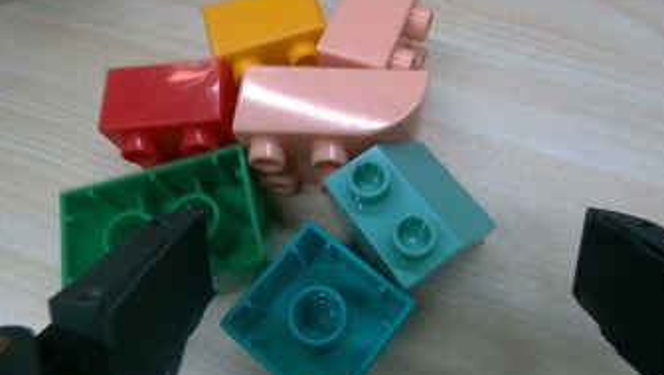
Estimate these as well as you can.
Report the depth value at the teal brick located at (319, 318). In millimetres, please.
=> 101 mm
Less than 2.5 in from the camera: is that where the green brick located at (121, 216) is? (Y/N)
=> N
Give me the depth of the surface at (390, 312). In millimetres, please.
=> 98 mm
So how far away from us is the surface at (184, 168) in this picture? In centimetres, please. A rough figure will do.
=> 11 cm
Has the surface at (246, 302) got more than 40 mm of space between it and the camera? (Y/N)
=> Y
